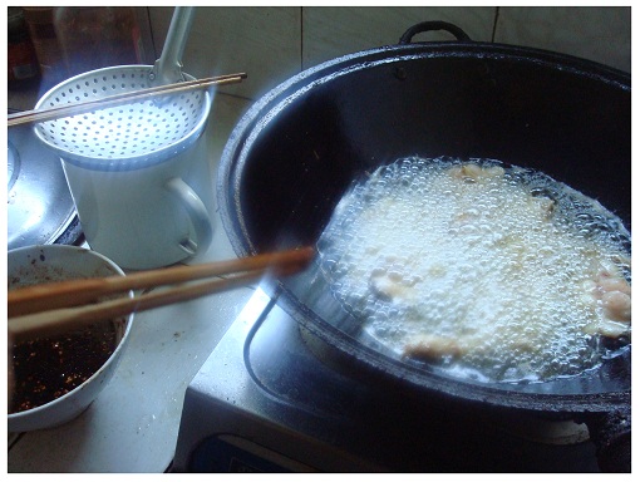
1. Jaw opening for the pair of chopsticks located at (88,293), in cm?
1.7 cm.
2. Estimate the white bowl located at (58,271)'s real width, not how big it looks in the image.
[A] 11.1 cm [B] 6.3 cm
A
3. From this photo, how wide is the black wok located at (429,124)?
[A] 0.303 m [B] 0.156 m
A
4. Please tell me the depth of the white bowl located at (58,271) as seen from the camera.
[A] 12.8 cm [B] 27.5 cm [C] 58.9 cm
C
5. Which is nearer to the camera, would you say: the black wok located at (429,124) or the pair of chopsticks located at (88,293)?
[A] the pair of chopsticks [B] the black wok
A
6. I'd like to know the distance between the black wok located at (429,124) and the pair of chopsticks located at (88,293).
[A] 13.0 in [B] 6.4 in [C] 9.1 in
A
